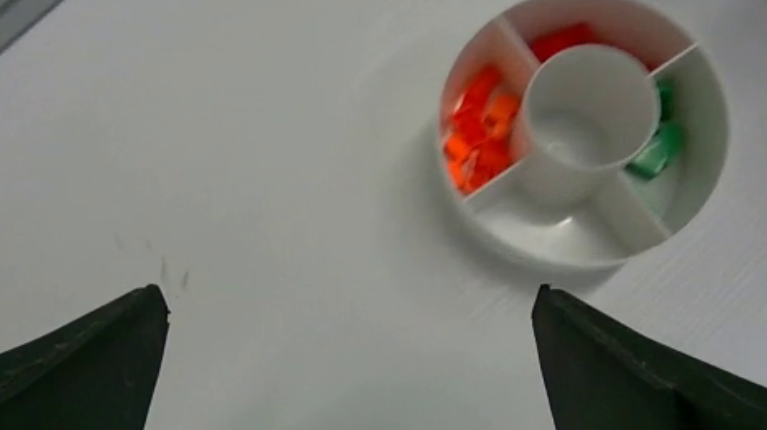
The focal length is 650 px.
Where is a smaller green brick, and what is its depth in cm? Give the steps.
Position in the image: (649, 169)
Edge pixels: (639, 176), (679, 128)
Apparent span = √((679 - 639)² + (176 - 128)²) = 62 px
Physical span ≈ 3.5 cm
Depth = focal length · physical span / apparent span = 650 · 3.5 / 62 = 36.7 cm
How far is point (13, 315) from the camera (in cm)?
44.5
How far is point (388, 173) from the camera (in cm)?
43.0
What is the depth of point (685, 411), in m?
0.08
